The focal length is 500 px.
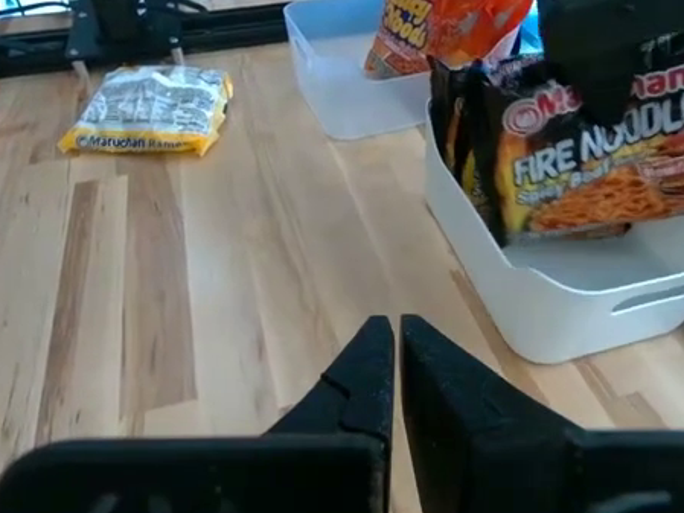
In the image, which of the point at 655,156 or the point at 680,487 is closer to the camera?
the point at 680,487

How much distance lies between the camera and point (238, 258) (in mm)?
364

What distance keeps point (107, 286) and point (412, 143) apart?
0.284 meters

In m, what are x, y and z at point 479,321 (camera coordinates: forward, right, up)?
(0.322, 0.090, -0.043)

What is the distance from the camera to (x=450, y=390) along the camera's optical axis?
0.232 ft

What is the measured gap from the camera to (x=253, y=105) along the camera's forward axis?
1.671ft

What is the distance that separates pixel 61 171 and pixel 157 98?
0.106 m

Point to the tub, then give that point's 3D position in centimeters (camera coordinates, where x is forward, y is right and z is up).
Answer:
[617, 258], at (34.8, 19.7, -0.1)

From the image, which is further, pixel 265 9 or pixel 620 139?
pixel 265 9

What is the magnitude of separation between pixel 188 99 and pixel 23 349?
25.5 cm

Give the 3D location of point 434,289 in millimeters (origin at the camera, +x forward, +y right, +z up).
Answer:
(340, 64, -23)

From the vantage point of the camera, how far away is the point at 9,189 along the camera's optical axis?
1.380 ft

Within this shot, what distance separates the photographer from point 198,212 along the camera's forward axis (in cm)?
39.8

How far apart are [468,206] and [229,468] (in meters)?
0.287

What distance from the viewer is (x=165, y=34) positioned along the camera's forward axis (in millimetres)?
568

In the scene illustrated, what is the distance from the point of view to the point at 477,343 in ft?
1.019

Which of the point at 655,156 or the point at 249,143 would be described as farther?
the point at 249,143

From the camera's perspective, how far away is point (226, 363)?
30.4 centimetres
